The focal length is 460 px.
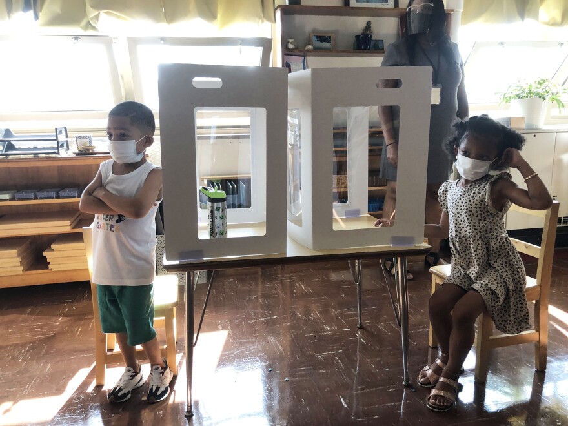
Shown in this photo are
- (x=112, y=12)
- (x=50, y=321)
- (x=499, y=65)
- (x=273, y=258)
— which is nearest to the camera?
(x=273, y=258)

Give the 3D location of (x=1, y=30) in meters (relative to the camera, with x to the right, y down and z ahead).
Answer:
(-1.85, -1.20, 3.00)

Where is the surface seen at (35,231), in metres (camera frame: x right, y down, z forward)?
(-1.47, 0.11, 2.72)

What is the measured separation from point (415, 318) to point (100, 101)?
266cm

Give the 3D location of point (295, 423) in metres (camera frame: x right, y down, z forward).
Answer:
(0.04, 0.72, 1.57)

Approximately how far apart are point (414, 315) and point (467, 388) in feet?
2.19

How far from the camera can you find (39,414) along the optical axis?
5.33 feet

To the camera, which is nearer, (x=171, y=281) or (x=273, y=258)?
(x=273, y=258)

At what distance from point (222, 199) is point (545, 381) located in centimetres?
145

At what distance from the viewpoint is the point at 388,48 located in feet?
7.85

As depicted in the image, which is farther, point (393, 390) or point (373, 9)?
point (373, 9)

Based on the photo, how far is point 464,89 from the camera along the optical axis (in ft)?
8.46

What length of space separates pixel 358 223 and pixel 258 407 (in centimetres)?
76

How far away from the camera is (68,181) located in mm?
3090

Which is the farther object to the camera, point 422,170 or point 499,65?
point 499,65

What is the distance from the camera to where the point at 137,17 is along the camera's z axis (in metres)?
3.00

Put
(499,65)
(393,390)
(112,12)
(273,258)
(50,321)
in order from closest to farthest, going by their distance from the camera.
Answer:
(273,258) < (393,390) < (50,321) < (112,12) < (499,65)

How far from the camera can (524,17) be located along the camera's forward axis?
3.65 meters

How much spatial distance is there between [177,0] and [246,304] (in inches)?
80.4

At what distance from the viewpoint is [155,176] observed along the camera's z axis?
161cm

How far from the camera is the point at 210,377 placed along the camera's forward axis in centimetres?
186

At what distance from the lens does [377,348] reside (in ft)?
6.80

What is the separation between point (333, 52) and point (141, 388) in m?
2.58
